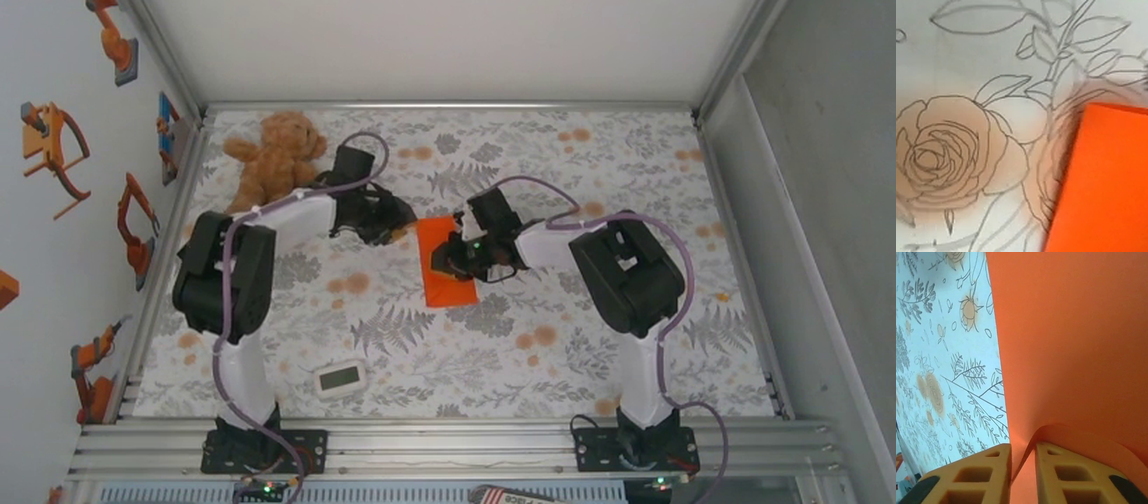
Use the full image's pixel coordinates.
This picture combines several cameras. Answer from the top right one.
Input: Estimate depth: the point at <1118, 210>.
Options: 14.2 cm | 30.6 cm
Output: 14.2 cm
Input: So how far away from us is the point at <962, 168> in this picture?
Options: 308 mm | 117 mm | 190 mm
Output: 117 mm
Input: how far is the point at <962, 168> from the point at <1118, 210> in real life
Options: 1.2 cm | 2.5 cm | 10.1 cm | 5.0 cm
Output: 5.0 cm
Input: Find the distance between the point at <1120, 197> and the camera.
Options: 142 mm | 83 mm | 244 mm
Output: 142 mm
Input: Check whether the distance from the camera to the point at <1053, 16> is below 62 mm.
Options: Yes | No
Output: No
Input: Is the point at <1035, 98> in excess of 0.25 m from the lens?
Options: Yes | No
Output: No
